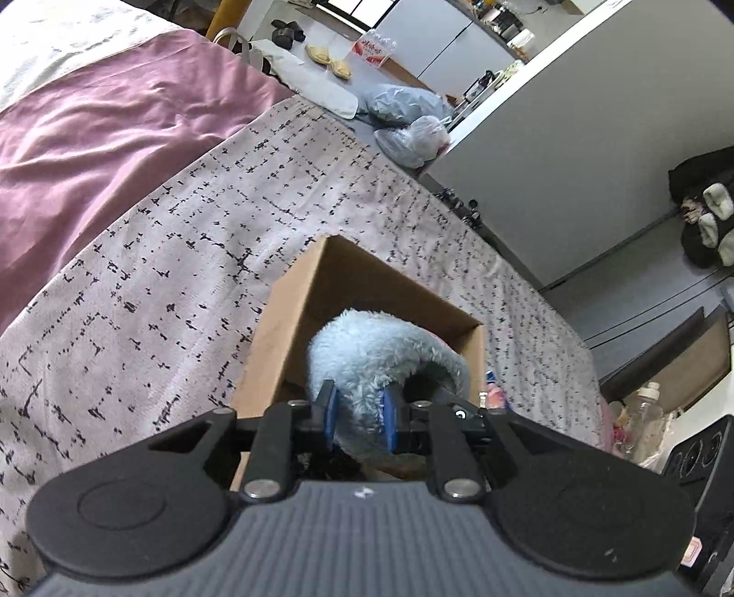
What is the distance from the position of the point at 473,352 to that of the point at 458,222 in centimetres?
32.9

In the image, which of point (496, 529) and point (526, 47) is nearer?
point (496, 529)

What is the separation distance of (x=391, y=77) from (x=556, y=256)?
1583mm

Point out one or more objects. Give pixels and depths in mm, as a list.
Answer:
- black-and-white patterned bedspread [184,221]: 273 mm
- fluffy light-blue slipper [372,354]: 143 mm
- pink sheet [92,138]: 239 mm
- open cardboard box [294,312]: 195 mm

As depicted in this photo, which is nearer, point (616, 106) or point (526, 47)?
point (616, 106)

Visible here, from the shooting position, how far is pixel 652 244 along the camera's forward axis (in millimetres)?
1143

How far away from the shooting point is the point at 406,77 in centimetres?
203.2

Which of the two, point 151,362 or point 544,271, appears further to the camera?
point 544,271

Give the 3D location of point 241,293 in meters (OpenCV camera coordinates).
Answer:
(-0.101, -0.011, 0.273)

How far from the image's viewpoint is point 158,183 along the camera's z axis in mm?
273

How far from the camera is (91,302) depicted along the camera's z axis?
19.1cm

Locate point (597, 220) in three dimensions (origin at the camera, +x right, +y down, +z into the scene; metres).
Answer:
(1.114, -0.411, 1.297)

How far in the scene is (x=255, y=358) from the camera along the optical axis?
0.743 ft

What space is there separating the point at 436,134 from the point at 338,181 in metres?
1.115

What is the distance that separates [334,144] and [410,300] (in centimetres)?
29.9

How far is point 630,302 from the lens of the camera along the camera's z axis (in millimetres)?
1141

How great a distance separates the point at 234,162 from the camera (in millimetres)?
342

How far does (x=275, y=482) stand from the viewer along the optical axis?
6.1 cm
